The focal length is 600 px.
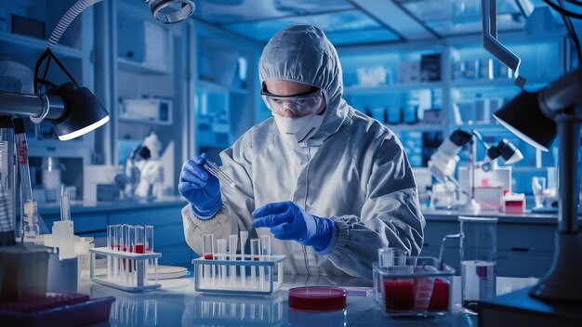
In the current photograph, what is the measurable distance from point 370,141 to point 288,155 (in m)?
0.29

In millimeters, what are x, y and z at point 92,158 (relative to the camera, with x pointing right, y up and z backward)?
(-1270, 33, -3809)

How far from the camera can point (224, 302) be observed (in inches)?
50.6

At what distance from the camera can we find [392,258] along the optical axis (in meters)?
1.18

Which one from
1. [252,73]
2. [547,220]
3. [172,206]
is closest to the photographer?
[547,220]

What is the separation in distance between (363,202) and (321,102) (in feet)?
1.16

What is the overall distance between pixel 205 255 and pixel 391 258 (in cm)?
46

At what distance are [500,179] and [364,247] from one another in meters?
2.76

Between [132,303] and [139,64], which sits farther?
[139,64]

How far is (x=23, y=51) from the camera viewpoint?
346 cm

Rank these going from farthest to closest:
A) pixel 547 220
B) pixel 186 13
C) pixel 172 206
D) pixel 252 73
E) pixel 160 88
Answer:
pixel 252 73, pixel 160 88, pixel 172 206, pixel 547 220, pixel 186 13

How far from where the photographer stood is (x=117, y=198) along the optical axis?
387cm

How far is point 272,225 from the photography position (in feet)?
4.81

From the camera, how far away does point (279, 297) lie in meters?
1.33

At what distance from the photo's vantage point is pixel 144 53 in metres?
4.26

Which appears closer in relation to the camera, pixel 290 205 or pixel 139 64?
pixel 290 205

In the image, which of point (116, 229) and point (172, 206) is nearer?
point (116, 229)

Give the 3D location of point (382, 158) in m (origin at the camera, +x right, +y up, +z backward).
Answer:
(0.29, 0.02, -1.88)

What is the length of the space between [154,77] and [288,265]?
3.04 meters

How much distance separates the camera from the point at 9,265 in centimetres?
105

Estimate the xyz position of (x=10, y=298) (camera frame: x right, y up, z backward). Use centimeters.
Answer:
(-50, -24, -105)

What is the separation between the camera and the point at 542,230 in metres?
3.32

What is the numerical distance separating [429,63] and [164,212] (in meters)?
2.77
